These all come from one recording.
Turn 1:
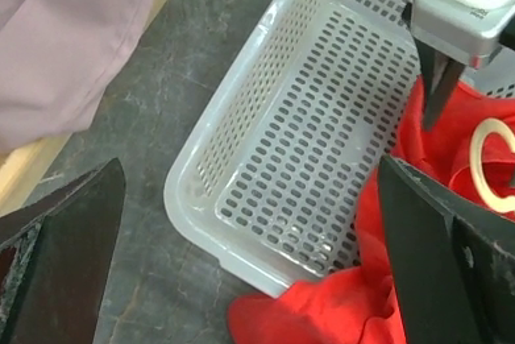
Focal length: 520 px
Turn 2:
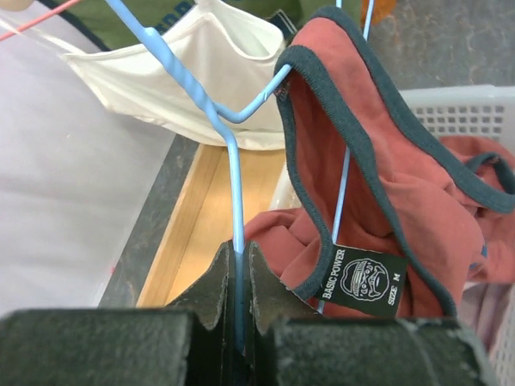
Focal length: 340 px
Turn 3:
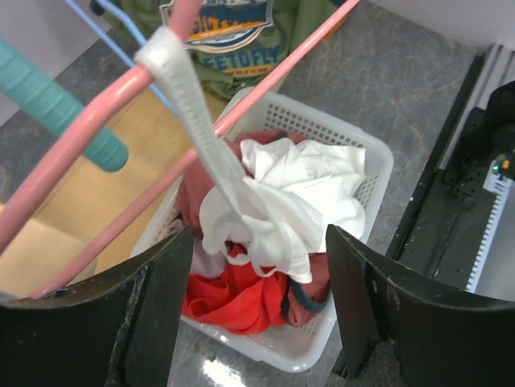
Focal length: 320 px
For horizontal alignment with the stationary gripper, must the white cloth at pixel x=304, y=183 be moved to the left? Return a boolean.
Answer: true
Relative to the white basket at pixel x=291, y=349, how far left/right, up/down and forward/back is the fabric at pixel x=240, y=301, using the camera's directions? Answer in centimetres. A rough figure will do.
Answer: left: 6 cm, up: 7 cm, back: 3 cm
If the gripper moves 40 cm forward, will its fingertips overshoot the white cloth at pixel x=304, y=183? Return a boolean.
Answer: true
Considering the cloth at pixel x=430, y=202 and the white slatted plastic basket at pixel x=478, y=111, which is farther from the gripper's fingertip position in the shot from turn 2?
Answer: the white slatted plastic basket
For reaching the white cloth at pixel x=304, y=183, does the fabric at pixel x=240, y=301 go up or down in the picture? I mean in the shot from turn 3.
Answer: up
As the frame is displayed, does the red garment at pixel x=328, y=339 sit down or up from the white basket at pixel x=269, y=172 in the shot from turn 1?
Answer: down
